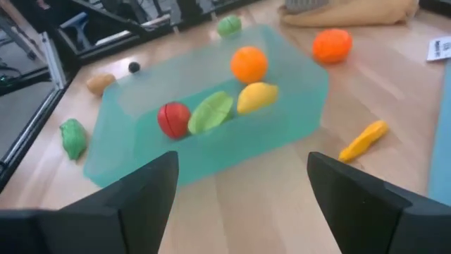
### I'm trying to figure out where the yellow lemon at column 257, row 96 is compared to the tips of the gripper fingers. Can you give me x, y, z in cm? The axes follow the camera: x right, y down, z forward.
[2.9, -5.3, 16.4]

